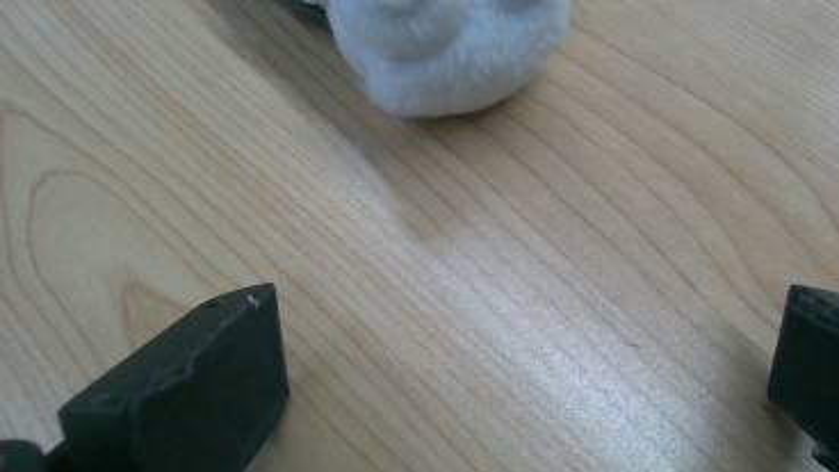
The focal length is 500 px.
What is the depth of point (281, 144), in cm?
12.6
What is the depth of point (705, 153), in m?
0.123
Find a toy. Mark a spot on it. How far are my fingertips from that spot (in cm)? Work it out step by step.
Where the fingertips would meet: pixel (521, 302), depth ~ 11.2 cm
Toy: pixel (450, 53), depth ~ 9.9 cm
Ahead = object depth - fingertip depth = 9.9 - 11.2 = -1.3 cm
Right of the fingertips ~ -1.5 cm
Down from the fingertips ~ -5.0 cm
Distance = sqrt(ahead**2 + right**2 + down**2) = sqrt((-1.3)**2 + (-1.5)**2 + (-5.0)**2) = 5.4 cm
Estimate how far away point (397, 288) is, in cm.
10.8
